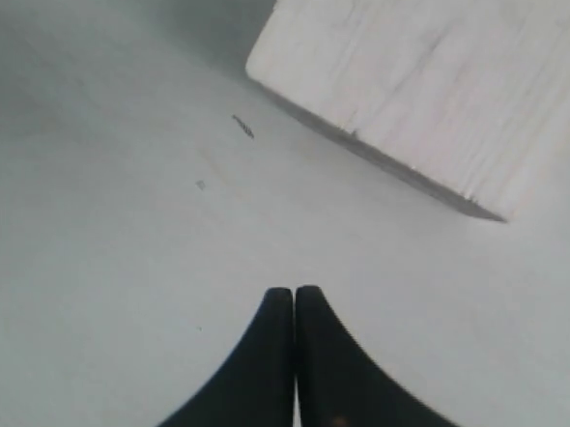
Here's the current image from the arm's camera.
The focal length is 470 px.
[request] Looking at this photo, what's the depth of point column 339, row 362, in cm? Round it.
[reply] Approximately 8 cm
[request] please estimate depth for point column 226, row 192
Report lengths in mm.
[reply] Approximately 215 mm
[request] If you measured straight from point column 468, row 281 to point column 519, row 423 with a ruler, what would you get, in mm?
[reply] Approximately 56 mm
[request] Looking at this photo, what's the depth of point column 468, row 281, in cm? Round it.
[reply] Approximately 19 cm
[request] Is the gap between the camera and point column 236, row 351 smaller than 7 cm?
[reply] No
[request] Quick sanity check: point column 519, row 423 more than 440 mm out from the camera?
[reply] No
